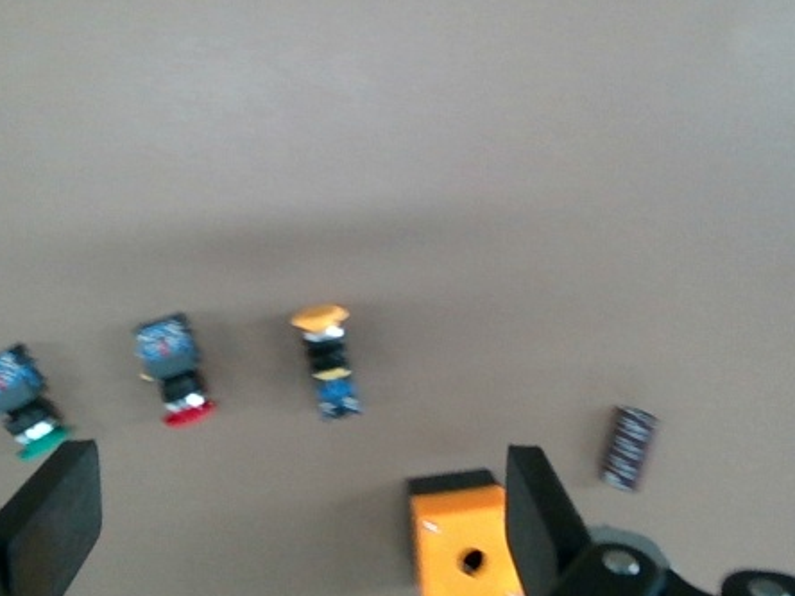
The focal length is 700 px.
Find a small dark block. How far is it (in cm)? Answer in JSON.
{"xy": [631, 446], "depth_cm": 55.0}
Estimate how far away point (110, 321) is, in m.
0.519
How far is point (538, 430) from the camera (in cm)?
56.6
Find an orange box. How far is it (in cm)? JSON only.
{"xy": [468, 566], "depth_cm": 51.3}
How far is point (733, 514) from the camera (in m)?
0.595
